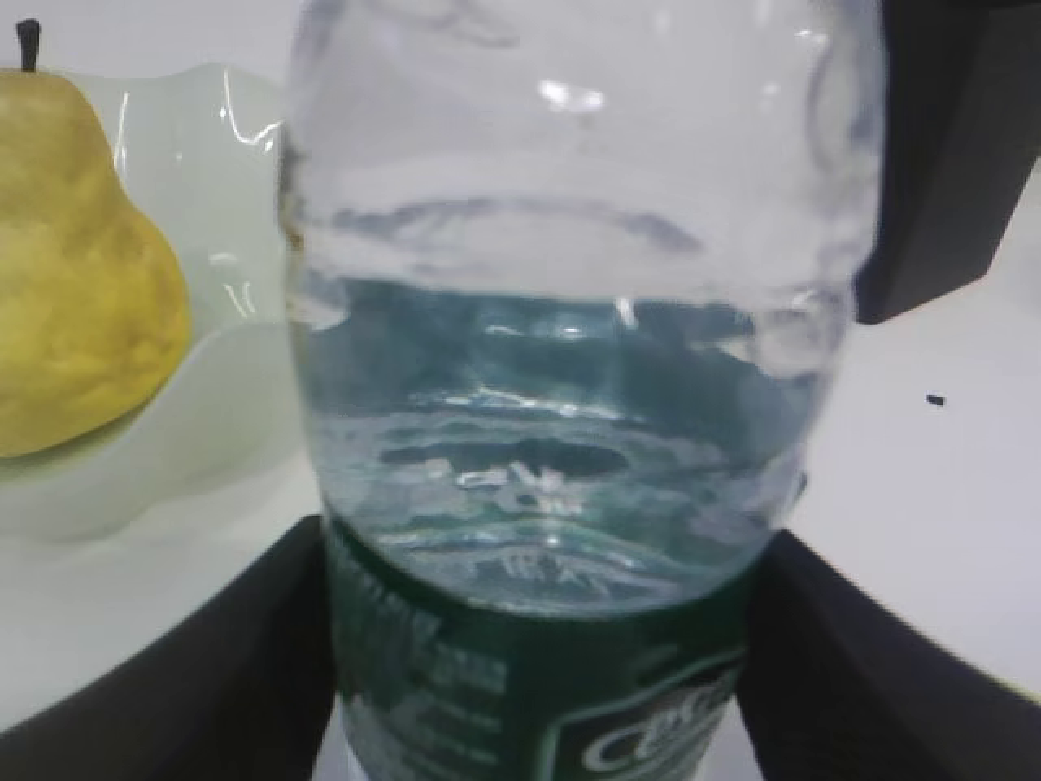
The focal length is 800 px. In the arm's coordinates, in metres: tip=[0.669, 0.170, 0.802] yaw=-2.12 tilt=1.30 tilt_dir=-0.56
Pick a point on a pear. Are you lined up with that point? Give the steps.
Pear: at (95, 321)
Where the gripper would land if lowered vertically: (520, 709)
Error right in the image ≈ -0.098 m
Error up in the image ≈ 0.072 m
Image right, in the arm's axes = (cos(yaw), sin(yaw)) = (cos(-2.12), sin(-2.12)) = (-0.522, -0.853)
Image up, in the arm's axes = (-sin(yaw), cos(yaw)) = (0.853, -0.522)
Move = error right × image right + error up × image up = -0.098 × (-0.522, -0.853) + 0.072 × (0.853, -0.522) = (0.113, 0.046) m
Target = tip + move = (0.669, 0.170) + (0.113, 0.046) = (0.782, 0.216) m
Length of the move = √(0.113² + 0.046²) = 0.122 m
Lined up (within 0.02 m)? 0.122 ≥ 0.02, so no
